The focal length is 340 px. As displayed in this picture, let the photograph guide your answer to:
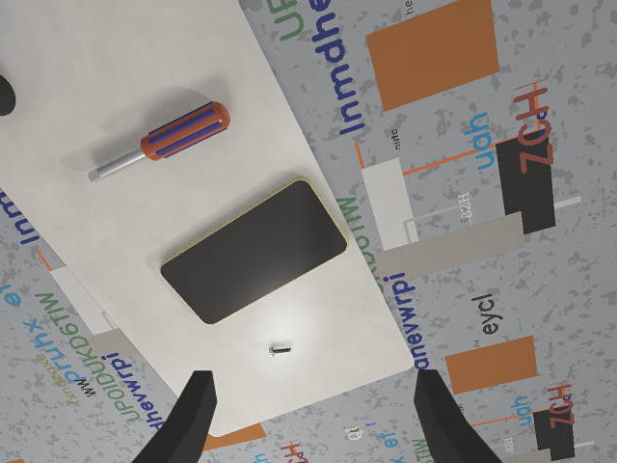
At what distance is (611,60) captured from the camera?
239mm

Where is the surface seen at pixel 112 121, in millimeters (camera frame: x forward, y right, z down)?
(262, -150, -84)

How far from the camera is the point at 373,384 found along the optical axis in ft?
1.163

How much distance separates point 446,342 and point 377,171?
0.613 feet

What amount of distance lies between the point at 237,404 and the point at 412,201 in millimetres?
280

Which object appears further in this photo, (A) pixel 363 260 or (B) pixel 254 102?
(A) pixel 363 260

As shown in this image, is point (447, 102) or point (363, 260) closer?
point (447, 102)

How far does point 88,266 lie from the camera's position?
309 mm

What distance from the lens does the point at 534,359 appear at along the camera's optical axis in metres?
0.337

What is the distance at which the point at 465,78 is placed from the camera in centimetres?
24.6

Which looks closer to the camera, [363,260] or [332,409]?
[363,260]

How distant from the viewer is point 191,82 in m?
0.250

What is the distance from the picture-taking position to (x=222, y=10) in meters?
0.233

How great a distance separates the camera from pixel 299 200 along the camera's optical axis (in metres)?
0.272

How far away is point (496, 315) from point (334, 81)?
0.844 ft

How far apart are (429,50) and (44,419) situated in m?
0.532

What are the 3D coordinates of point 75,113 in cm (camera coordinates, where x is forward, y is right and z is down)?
(26.0, -17.7, -9.0)
